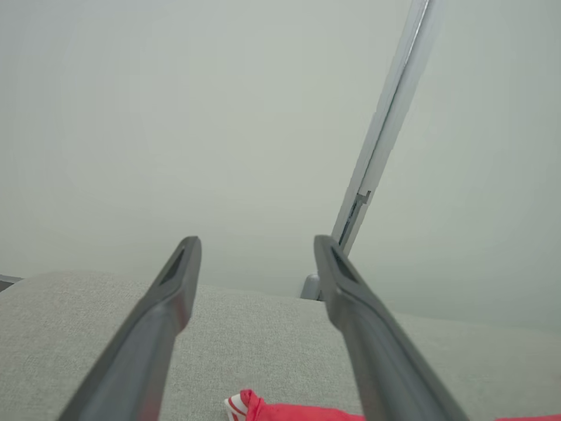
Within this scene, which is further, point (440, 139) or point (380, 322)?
point (440, 139)

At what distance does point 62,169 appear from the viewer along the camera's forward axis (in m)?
0.62

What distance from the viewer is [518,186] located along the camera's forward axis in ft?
2.50

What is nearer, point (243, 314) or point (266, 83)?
point (243, 314)

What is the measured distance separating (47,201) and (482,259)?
1164 mm

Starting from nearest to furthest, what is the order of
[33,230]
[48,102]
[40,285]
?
1. [40,285]
2. [48,102]
3. [33,230]

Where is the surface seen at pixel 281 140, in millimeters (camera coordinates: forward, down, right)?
(659, -160, 2)

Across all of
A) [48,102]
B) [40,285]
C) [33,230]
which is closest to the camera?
[40,285]

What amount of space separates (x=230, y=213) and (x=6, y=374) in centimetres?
51.1

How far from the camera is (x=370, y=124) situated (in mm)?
671

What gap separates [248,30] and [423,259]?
720mm

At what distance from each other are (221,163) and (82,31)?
372 millimetres

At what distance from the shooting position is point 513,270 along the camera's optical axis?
0.86 metres

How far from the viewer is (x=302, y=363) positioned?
0.33 m

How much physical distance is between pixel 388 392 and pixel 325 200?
2.213ft

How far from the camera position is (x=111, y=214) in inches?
26.40

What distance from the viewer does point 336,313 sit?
8.2cm

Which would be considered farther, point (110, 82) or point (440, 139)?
point (440, 139)

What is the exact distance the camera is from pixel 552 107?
0.70 metres

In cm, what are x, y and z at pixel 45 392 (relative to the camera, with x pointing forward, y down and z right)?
(22.8, 16.4, -21.1)

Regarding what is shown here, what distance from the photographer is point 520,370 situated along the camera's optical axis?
432 millimetres

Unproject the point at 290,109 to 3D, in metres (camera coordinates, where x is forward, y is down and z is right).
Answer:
(0.639, -0.222, 0.020)

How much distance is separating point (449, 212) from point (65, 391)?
84.7cm
